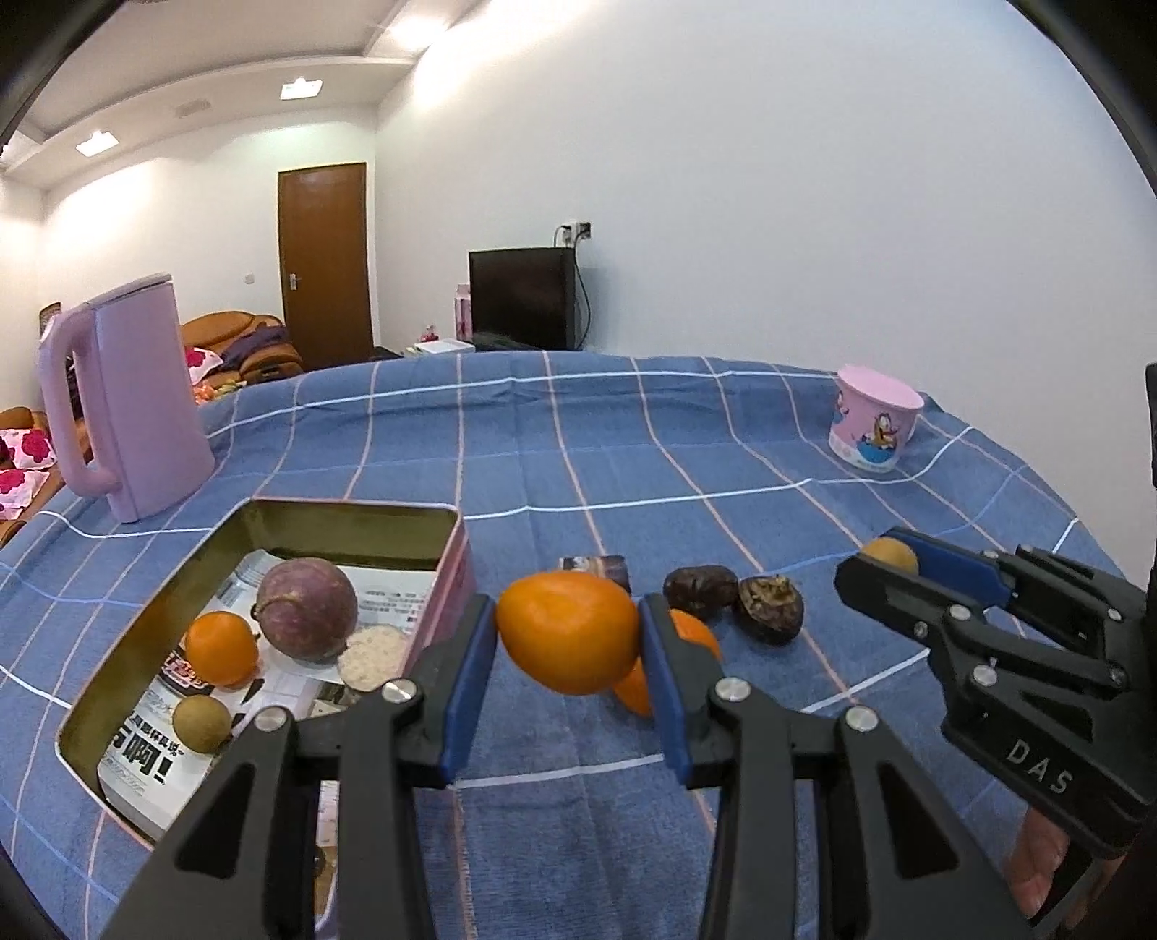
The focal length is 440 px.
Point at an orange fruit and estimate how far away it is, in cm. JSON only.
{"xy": [568, 631], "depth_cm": 10.3}
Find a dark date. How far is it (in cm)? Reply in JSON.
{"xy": [698, 588], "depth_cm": 19.9}
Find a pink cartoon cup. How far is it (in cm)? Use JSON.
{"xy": [873, 418], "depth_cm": 34.7}
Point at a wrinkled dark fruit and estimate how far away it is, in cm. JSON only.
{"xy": [769, 609], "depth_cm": 19.4}
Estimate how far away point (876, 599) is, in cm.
11.0
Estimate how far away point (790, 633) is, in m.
0.190
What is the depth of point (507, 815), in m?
0.126
